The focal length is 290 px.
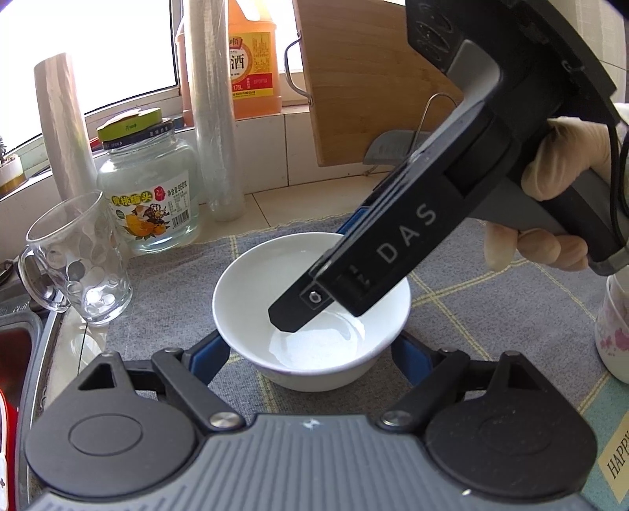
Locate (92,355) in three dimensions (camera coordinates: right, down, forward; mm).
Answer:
(-175, 74, 178)

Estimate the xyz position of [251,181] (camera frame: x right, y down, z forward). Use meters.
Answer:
(-0.084, -0.115, 0.395)

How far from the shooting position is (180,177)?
0.262 meters

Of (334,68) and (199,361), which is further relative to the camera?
(334,68)

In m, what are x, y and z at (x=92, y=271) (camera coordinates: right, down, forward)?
(-0.171, 0.007, 0.184)

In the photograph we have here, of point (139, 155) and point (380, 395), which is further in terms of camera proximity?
point (139, 155)

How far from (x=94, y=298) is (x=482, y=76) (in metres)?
0.291

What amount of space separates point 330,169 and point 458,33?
1.176 ft

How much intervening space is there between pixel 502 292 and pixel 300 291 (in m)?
0.210

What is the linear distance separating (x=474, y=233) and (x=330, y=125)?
0.210 metres

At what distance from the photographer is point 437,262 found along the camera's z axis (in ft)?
0.866

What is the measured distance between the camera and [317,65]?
287mm

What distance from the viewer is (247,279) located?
0.594 ft

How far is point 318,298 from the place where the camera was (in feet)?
0.378

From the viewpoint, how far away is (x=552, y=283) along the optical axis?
22.9 cm

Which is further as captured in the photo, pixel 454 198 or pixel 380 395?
pixel 380 395

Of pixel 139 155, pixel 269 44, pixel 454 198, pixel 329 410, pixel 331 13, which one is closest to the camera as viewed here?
pixel 454 198

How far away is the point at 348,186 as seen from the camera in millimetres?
412

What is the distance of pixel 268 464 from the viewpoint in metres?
0.044

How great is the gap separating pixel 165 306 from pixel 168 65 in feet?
1.386

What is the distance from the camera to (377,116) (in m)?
0.332

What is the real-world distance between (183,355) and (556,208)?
0.169m

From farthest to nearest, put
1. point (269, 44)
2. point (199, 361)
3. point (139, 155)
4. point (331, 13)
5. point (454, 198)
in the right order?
point (269, 44) > point (331, 13) > point (139, 155) > point (199, 361) > point (454, 198)
